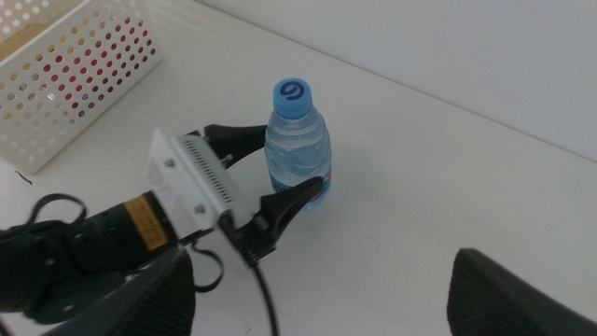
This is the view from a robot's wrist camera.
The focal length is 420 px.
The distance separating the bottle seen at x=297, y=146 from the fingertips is 24.4 centimetres.
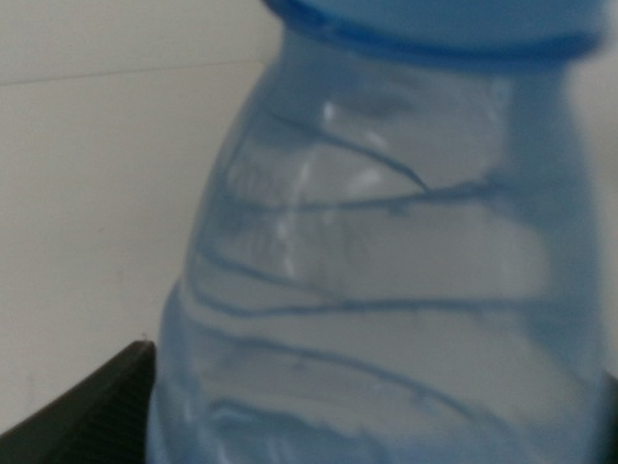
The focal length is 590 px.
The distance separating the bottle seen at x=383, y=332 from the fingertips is 10.4 centimetres.
